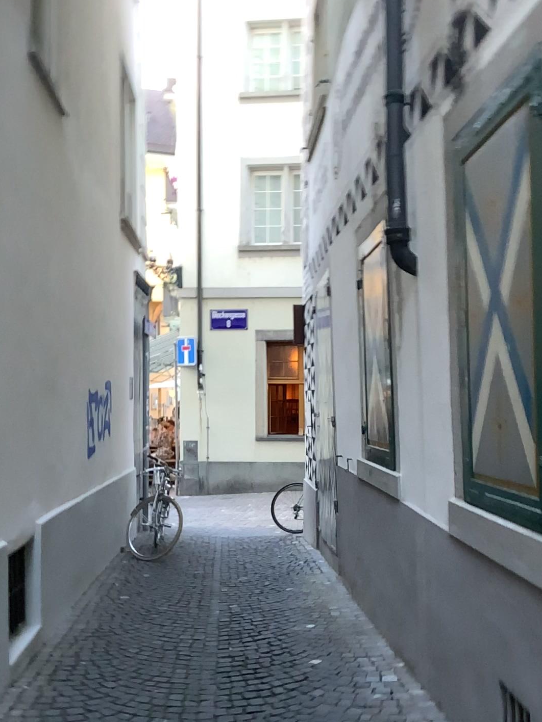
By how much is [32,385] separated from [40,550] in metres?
0.93

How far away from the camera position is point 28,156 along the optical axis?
467cm

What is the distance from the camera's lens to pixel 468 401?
10.8ft

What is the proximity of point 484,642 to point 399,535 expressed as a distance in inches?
56.3

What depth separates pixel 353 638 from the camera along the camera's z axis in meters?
4.84

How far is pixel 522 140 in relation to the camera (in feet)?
8.74

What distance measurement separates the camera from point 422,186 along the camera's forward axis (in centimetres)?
389

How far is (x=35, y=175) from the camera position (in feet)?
15.8

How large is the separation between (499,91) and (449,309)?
3.21 ft

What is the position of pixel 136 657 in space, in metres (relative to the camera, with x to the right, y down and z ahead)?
(-0.77, 1.68, 4.57)

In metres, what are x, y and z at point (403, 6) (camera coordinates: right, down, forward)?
(0.65, -1.71, 4.01)

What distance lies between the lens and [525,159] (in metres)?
2.63

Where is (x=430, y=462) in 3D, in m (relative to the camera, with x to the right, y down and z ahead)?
(0.78, 0.49, 3.93)

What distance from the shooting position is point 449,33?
3473 millimetres

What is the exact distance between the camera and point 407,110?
4032mm
